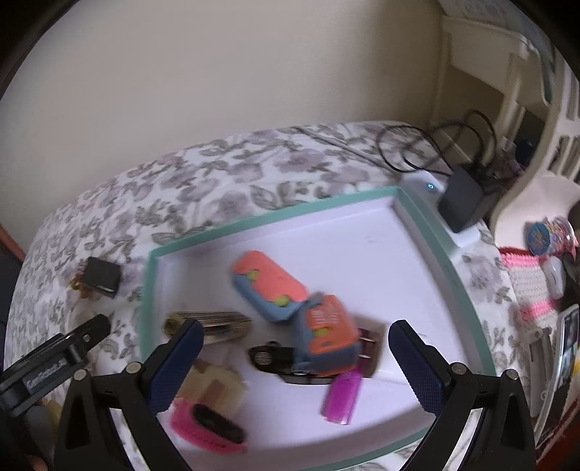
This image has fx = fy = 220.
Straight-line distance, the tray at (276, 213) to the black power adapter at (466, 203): 0.19 m.
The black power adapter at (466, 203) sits 0.15 m from the camera.
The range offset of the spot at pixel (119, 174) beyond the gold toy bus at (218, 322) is 0.25 m.
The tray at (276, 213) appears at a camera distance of 0.22 m.
